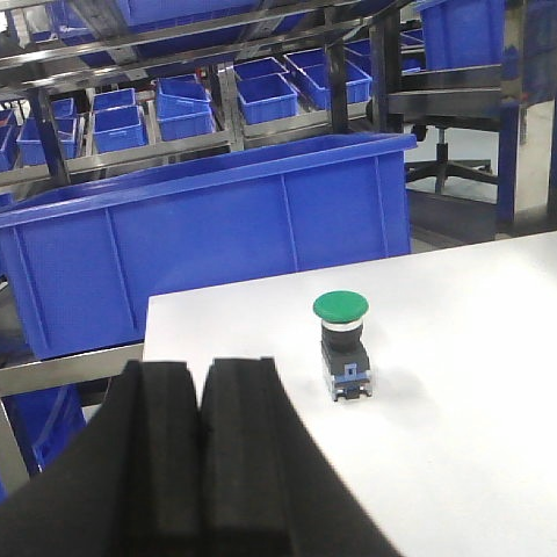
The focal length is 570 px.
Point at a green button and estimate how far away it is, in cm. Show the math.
Position in the image: (342, 306)
Opposite edges: (313, 307), (368, 307)
Apparent size = 368 - 313 = 55 px
Actual size ≈ 3.7 cm
Distance = focal length × actual size / apparent size = 570 × 3.7 / 55 = 38.3 cm
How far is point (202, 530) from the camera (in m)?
0.074
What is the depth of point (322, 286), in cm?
57.5
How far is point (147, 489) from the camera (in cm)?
8.3
